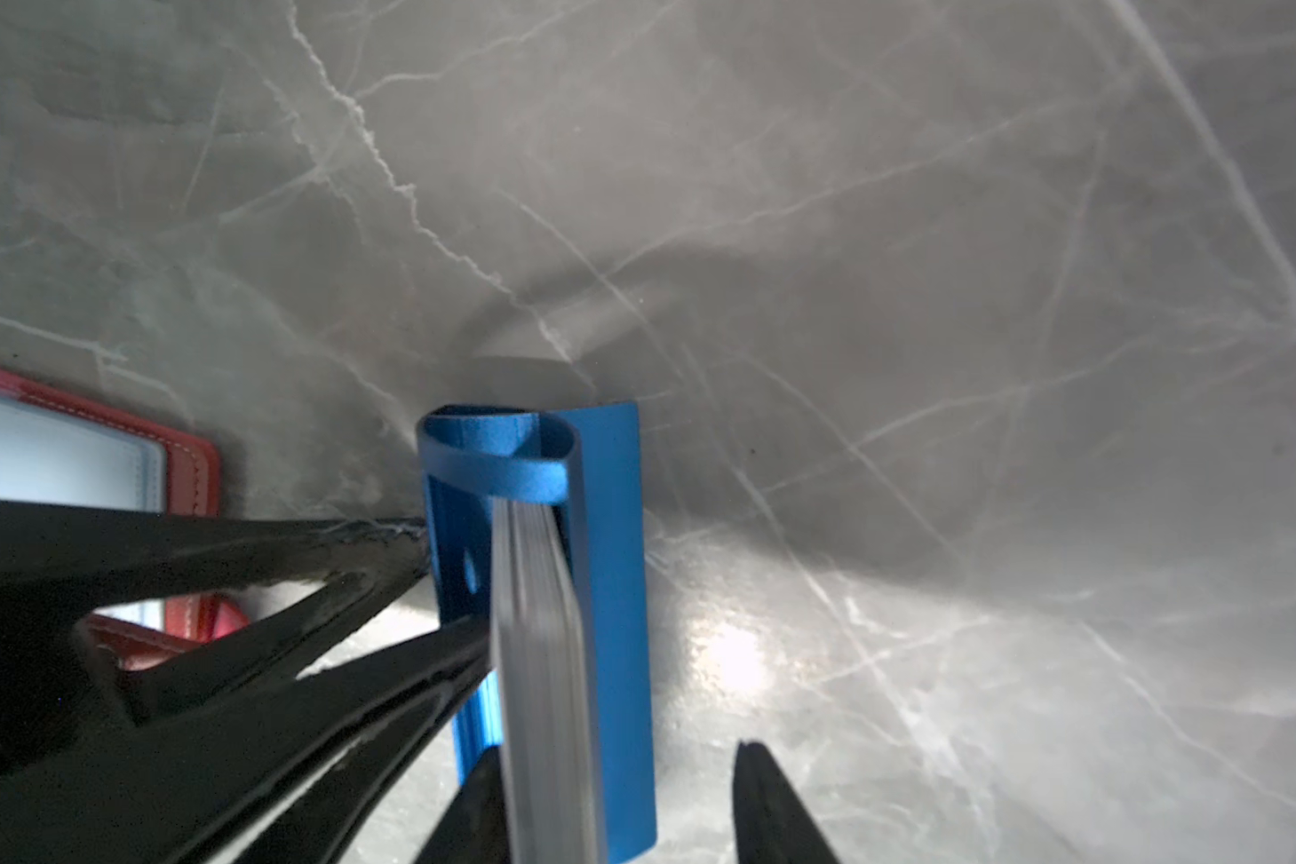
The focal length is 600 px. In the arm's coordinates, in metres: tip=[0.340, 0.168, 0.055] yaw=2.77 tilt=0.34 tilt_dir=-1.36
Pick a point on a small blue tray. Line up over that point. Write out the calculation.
Small blue tray: pixel (611, 564)
Spot straight below the gripper: (611, 779)
Offset right in the image ≈ -0.007 m
Offset up in the image ≈ 0.020 m
Image right, in the arm's axes = (cos(yaw), sin(yaw)) = (cos(2.77), sin(2.77)) = (-0.932, 0.363)
Image up, in the arm's axes = (-sin(yaw), cos(yaw)) = (-0.363, -0.932)
Move = offset right × image right + offset up × image up = -0.007 × (-0.932, 0.363) + 0.020 × (-0.363, -0.932) = (-0.001, -0.021) m
Target = tip + move = (0.340, 0.168) + (-0.001, -0.021) = (0.339, 0.147) m
Distance to move = √((-0.001)² + (-0.021)²) = 0.021 m
Lined up before moving (within 0.02 m)? 0.021 ≥ 0.02, so no
